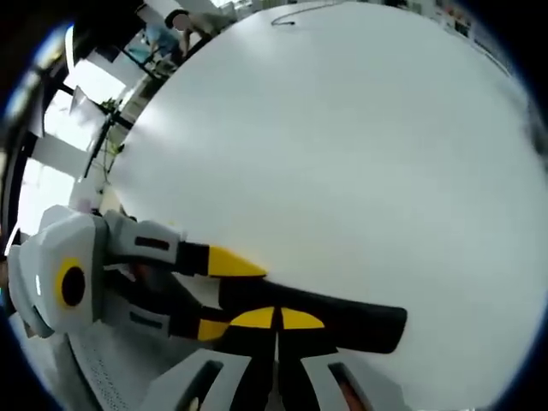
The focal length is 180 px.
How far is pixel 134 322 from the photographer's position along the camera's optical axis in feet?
0.298

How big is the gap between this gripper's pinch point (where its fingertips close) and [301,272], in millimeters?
20

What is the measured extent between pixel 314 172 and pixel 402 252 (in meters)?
0.100

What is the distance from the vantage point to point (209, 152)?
0.688ft

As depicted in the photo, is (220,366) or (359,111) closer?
(220,366)

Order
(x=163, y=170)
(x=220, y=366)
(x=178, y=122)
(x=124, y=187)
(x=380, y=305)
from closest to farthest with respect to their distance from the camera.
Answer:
(x=220, y=366) → (x=380, y=305) → (x=163, y=170) → (x=178, y=122) → (x=124, y=187)

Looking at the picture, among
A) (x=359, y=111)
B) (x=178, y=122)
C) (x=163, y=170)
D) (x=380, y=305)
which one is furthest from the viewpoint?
(x=178, y=122)

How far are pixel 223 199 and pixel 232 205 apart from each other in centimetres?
1.5

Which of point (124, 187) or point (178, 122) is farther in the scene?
point (124, 187)

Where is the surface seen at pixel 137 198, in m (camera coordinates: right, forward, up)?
(-0.258, 0.266, 0.043)

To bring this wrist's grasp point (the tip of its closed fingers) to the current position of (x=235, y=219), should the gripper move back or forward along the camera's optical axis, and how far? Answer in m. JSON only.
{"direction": "forward", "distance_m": 0.043}

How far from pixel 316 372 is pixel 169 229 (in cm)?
11.8

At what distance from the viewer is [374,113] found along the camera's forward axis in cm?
14.2

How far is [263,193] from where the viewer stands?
0.166m

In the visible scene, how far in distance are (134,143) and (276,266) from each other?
0.528 metres

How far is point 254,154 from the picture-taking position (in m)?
0.181

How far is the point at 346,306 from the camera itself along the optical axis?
107 millimetres

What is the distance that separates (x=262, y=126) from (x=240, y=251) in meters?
0.140

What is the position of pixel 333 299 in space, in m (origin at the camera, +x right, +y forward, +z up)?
(0.040, 0.113, -0.054)

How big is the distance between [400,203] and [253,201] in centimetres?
12.9

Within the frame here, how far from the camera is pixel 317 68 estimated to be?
0.184 meters

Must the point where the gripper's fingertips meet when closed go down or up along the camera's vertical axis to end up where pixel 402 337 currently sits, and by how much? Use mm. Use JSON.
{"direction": "down", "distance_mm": 37}

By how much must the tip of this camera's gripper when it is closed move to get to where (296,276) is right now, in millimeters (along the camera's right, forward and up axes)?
(6, 11, 12)

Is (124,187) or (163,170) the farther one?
(124,187)

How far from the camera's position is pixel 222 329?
116 millimetres

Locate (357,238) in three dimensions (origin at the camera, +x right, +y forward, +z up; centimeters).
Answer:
(6.3, 12.8, -1.3)

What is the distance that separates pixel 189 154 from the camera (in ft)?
0.744
